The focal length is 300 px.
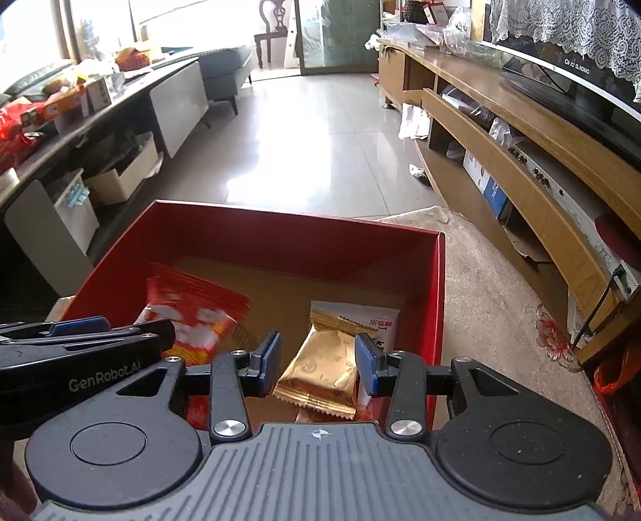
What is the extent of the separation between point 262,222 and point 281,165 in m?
0.791

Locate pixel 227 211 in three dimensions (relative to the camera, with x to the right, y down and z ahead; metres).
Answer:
(-0.079, -0.051, 0.244)

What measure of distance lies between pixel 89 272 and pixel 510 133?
2.630 feet

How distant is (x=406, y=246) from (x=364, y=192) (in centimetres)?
64.2

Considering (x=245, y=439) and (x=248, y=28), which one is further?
(x=248, y=28)

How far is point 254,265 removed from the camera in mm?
278

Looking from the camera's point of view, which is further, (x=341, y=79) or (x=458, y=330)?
(x=341, y=79)

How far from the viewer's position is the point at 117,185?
0.616 metres

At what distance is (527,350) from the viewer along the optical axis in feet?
0.660

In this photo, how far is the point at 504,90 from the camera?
0.410 metres

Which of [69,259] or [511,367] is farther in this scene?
[69,259]

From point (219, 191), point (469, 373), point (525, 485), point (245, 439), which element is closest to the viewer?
point (525, 485)

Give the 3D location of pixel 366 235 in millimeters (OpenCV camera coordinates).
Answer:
(35, -27, 221)

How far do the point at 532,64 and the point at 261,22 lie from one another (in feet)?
9.873

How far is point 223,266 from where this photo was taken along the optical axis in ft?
0.930

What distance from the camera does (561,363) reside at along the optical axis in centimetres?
18.7

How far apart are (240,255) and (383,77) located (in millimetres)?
1338

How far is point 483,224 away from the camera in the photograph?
52.9 centimetres

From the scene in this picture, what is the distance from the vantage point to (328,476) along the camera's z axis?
0.143ft

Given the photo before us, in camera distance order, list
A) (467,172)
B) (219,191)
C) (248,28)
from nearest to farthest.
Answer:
1. (467,172)
2. (219,191)
3. (248,28)

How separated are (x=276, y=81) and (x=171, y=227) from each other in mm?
2120

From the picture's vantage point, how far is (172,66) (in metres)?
0.947

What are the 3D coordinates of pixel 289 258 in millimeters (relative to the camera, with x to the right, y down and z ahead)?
(-27, -11, 260)
